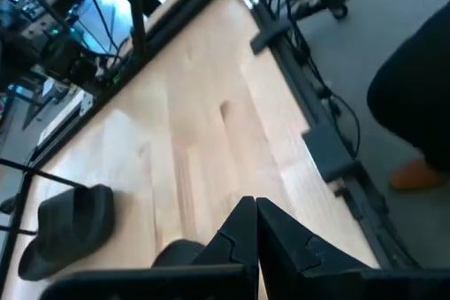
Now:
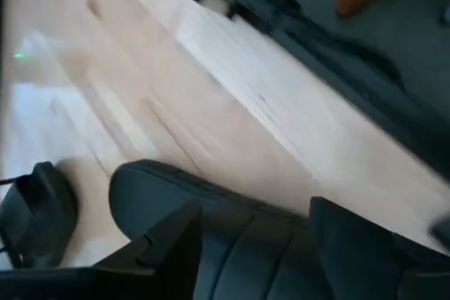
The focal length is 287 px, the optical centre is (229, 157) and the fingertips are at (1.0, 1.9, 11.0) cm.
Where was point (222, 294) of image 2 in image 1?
out of view
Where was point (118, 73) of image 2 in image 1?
[216, 165]
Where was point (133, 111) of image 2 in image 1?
[211, 204]
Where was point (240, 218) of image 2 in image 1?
out of view
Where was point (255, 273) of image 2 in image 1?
out of view
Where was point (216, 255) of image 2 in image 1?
out of view
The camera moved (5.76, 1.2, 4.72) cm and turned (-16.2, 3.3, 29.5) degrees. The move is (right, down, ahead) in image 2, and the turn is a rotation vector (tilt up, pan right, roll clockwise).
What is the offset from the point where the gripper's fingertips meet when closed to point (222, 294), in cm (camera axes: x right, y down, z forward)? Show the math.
In image 1: out of view, so can't triangulate
Depth ≈ 14.9 cm
Right of the camera = (x - centre x) * depth / focal length = (222 - 229) * 14.9 / 287 = -0.4 cm
Down from the camera = (y - centre y) * depth / focal length = (294 - 157) * 14.9 / 287 = 7.1 cm
Offset = (right, down, depth) - fingertips = (-0.4, 7.1, 14.9) - (1.0, 1.9, 11.0) = (-1.4, 5.2, 3.9) cm
Is that point where the fingertips would close? no
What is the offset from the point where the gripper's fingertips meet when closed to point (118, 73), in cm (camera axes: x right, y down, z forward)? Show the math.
In image 1: (216, 165)
Lens distortion: small
Corrected for the turn = (216, 165) rotated by (16.2, -3.3, -29.5) degrees = (184, 96)
Disparity in x = 184 - 118 = 66 px
Pixels from centre = 184 - 229 = -45 px
Depth = (focal length * move right - pixels from centre * move ahead) / disparity = (287 * 5.76 - (-45) * 4.72) / 66 = (1653.12 - (-212.4)) / 66 = 1865.52 / 66 = 28.3 cm
Right of the camera = (x - centre x) * depth / focal length = (118 - 229) * 28.3 / 287 = -10.9 cm
Down from the camera = (y - centre y) * depth / focal length = (73 - 157) * 28.3 / 287 = -8.3 cm
Offset = (right, down, depth) - fingertips = (-10.9, -8.3, 28.3) - (1.0, 1.9, 11.0) = (-11.9, -10.2, 17.3) cm
Is that point where the fingertips would close? no
